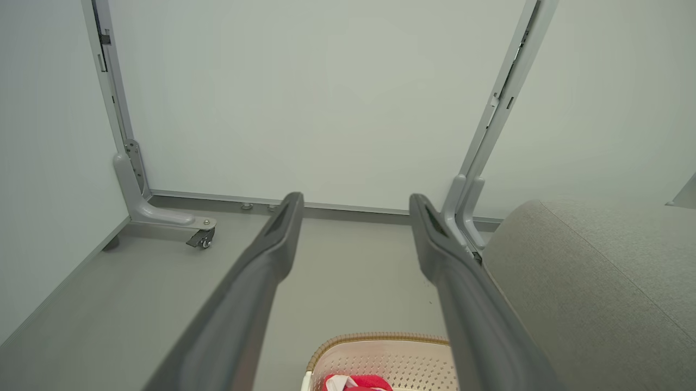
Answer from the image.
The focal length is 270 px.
### What is the distance between the surface at <563, 27> and the surface at <415, 298>, measured point to point, in centimetres? Leave out the unit.
80.3

### What is the distance between the surface at <332, 163> and the surface at <528, 313>, measured point to point, in centimetres? Leave out the unit.
59.3

### What is the distance between the surface at <64, 366> and the surface at <61, 351>, measured point to point, in centimetres? Leave out the unit.
3.7

### What's the depth to the surface at <451, 320>, in centimetres? Leave out the unit.
7.0

### Say whether the surface at <528, 313> sits closer to the lens than the surface at <415, 298> does. (yes/no)
Yes

### Depth to the surface at <64, 366>, please. Use centimetres. Leave out the unit.
44.5

